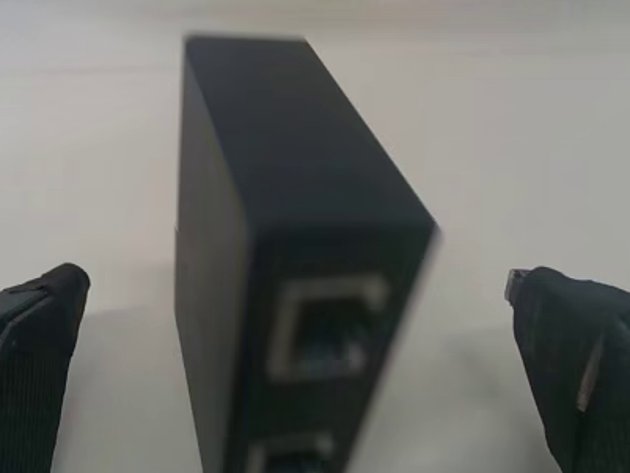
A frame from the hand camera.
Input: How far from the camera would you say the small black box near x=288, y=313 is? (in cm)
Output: 6.6 centimetres
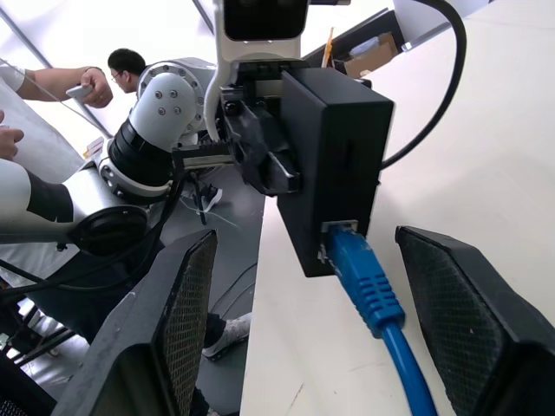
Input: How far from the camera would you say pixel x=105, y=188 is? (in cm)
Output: 29.0 centimetres
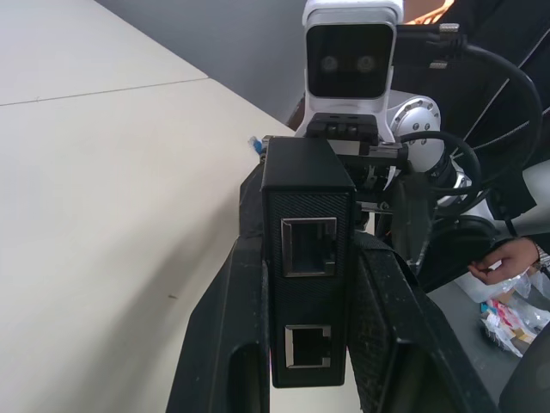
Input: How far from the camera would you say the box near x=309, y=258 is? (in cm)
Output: 8.2 centimetres
